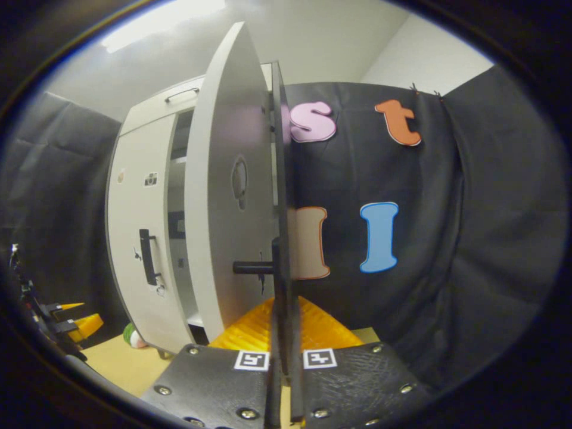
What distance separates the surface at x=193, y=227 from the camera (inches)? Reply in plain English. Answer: Along the camera's viewing axis, the surface at x=193, y=227 is 3.5in out.
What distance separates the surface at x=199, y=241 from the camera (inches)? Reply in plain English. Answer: Along the camera's viewing axis, the surface at x=199, y=241 is 3.5in out.
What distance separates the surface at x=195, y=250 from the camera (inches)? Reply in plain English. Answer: Along the camera's viewing axis, the surface at x=195, y=250 is 3.5in out.
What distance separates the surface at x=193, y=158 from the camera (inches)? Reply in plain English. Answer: Along the camera's viewing axis, the surface at x=193, y=158 is 3.5in out.
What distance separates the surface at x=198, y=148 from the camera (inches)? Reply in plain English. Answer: Along the camera's viewing axis, the surface at x=198, y=148 is 3.4in out.
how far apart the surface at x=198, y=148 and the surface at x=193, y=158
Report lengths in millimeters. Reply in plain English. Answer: Taking depth into account, the surface at x=198, y=148 and the surface at x=193, y=158 are 7mm apart.
